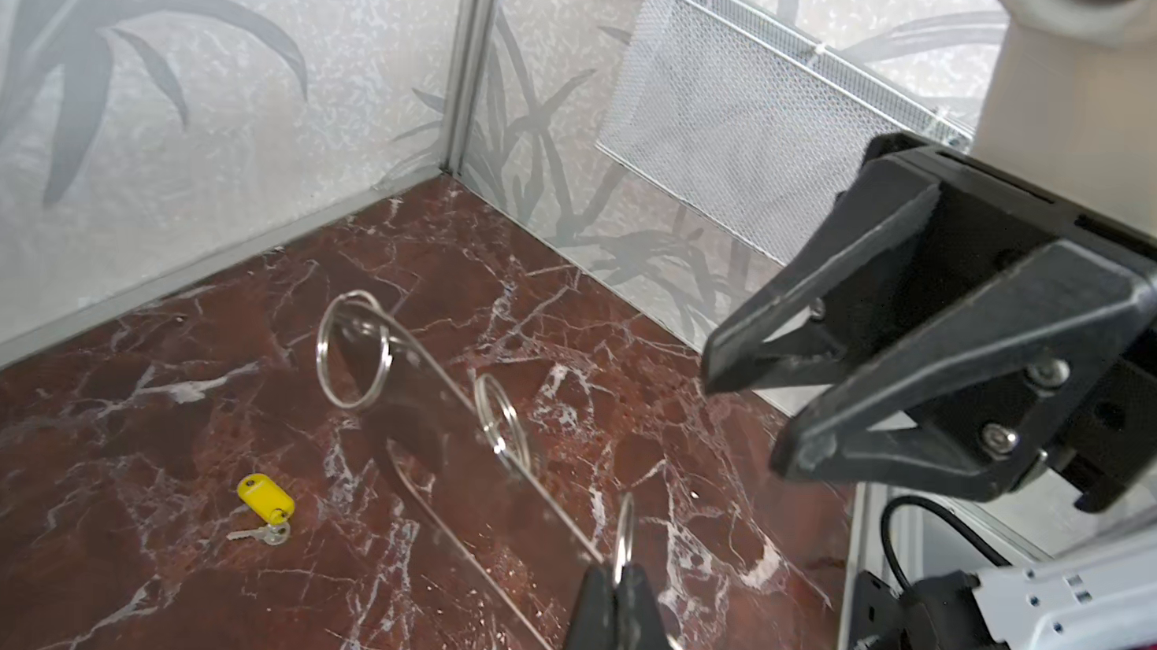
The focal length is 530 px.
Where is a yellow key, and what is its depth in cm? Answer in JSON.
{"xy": [260, 491], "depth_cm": 42.3}
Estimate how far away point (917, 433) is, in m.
0.14
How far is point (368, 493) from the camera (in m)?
0.45
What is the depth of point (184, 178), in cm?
51.3
